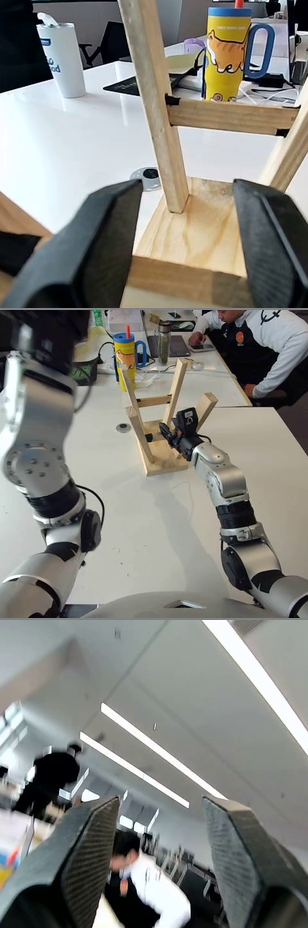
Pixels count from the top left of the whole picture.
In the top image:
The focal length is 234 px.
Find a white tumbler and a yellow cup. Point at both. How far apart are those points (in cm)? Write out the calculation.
White tumbler: at (60, 51), depth ≈ 58.0 cm
Yellow cup: at (229, 55), depth ≈ 46.0 cm
Offset in the image plane ≈ 40.0 cm
Depth offset = 58.0 - 46.0 = 12.0 cm
Straight-line distance = sqrt(offset in the image plane^2 + depth offset^2) = sqrt(40.0^2 + 12.0^2) = 41.8 cm
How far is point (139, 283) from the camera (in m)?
0.091
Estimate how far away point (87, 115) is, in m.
0.550
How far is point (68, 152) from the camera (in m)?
0.412
